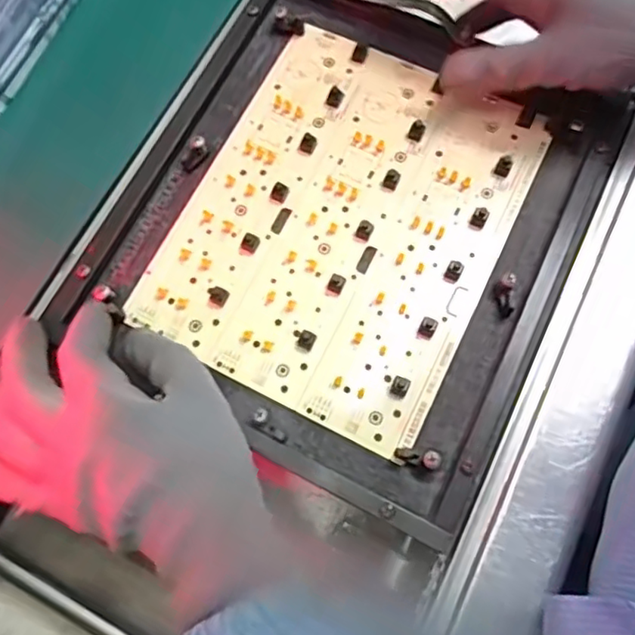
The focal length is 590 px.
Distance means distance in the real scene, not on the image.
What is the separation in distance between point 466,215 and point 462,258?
2.5 cm

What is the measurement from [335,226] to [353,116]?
72 mm

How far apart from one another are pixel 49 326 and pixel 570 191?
29.4 cm

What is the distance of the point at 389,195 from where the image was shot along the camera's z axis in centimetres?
33.8

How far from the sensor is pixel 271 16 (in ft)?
1.172

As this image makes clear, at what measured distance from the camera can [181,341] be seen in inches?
12.46

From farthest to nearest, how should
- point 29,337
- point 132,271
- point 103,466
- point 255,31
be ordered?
1. point 255,31
2. point 132,271
3. point 29,337
4. point 103,466

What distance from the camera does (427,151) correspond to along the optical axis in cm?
34.3

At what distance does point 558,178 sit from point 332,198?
0.418 feet

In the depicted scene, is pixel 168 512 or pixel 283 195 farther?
pixel 283 195

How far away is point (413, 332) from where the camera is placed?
0.316 metres

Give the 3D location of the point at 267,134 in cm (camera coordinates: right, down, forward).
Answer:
(-2.9, -10.8, 34.8)

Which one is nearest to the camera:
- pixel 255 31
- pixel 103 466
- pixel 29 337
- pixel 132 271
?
pixel 103 466

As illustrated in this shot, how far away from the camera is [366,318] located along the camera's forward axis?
32.0 centimetres

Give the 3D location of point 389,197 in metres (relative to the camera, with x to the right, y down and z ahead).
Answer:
(0.041, -0.068, 0.338)

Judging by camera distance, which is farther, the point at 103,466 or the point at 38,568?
the point at 38,568

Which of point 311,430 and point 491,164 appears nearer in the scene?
point 311,430

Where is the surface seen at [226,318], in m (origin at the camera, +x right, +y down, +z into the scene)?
(-0.049, 0.000, 0.319)

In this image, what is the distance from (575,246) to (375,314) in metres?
0.113

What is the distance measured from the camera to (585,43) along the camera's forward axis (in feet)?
0.942

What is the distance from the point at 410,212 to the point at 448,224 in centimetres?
2.3

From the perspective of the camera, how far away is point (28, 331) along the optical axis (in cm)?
29.8

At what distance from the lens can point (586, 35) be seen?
0.934ft
